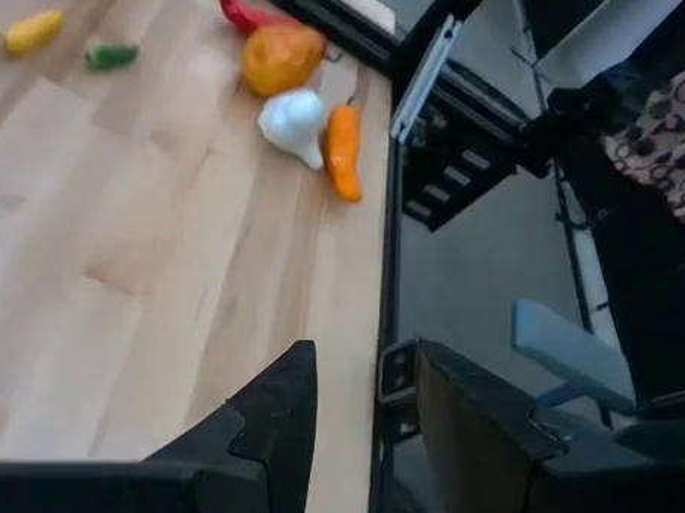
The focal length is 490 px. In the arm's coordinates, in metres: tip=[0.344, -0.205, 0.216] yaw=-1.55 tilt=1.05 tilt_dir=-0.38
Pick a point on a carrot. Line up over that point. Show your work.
Carrot: pixel (344, 115)
Spot straight below the gripper: (118, 495)
Error right in the image ≈ 0.130 m
Error up in the image ≈ 0.357 m
Image right, in the arm's axes = (cos(yaw), sin(yaw)) = (cos(-1.55), sin(-1.55)) = (0.021, -1.000)
Image up, in the arm's axes = (-sin(yaw), cos(yaw)) = (1.000, 0.021)
Move = error right × image right + error up × image up = 0.130 × (0.021, -1.000) + 0.357 × (1.000, 0.021) = (0.360, -0.123) m
Target = tip + move = (0.344, -0.205) + (0.360, -0.123) = (0.704, -0.328) m
Distance to move = √(0.360² + (-0.123)²) = 0.380 m
Already lined up (within 0.02 m)? 0.380 ≥ 0.02, so no
